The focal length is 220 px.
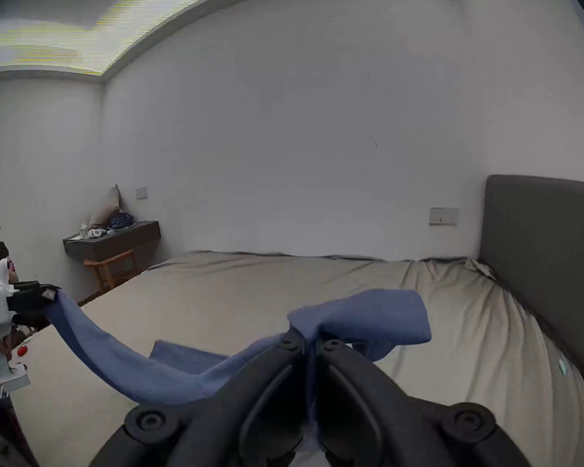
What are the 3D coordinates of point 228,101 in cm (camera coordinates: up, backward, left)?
(83.3, -122.0, 41.1)

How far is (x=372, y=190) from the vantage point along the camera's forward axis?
111.6 centimetres

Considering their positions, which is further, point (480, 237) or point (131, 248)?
point (131, 248)

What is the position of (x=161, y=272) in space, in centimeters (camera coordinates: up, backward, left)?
(-22.8, -119.7, 79.1)

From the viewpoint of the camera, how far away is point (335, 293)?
0.870 m

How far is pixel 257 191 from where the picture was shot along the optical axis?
1.315m

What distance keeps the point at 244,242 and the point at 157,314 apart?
29.78 inches

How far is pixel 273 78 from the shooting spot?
110.5cm

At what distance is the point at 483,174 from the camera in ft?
2.885

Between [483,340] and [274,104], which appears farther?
[274,104]

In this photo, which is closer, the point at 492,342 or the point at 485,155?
the point at 492,342

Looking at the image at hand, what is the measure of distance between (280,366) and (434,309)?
80.4 centimetres

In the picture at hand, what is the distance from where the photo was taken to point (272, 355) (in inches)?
3.27

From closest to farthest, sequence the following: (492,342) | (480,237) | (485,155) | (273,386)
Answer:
1. (273,386)
2. (492,342)
3. (485,155)
4. (480,237)

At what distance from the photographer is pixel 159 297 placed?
898 mm

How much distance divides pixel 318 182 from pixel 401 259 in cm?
64.1

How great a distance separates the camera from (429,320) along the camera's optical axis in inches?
23.94

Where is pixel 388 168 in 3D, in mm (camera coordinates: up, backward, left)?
(345, -1062, -497)

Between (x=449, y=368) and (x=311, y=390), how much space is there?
0.568 metres

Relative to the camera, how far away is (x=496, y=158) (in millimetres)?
820

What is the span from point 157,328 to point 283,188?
0.950m

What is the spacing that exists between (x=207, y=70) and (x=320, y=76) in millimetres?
795

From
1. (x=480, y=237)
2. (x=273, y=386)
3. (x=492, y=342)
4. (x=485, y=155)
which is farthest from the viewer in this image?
(x=480, y=237)
